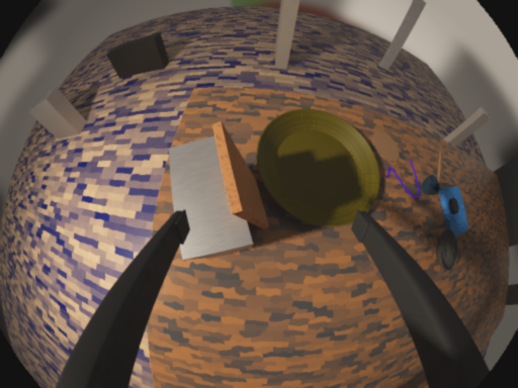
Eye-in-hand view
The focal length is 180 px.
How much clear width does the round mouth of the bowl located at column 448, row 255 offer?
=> About 0.103 metres
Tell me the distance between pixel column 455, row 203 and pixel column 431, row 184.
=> About 0.124 metres
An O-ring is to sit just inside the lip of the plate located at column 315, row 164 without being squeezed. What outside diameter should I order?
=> About 0.240 metres
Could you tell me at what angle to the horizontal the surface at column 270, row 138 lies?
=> About 40°
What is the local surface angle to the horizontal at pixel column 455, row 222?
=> About 0°
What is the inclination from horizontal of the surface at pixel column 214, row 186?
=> About 0°
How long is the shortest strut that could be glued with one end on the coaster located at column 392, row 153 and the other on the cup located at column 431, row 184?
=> About 0.095 metres
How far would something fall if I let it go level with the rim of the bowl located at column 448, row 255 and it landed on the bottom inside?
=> About 0.026 metres
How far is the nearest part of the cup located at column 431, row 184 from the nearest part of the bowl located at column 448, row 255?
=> About 0.094 metres
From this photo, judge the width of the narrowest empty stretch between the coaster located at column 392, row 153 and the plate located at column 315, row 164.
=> About 0.055 metres
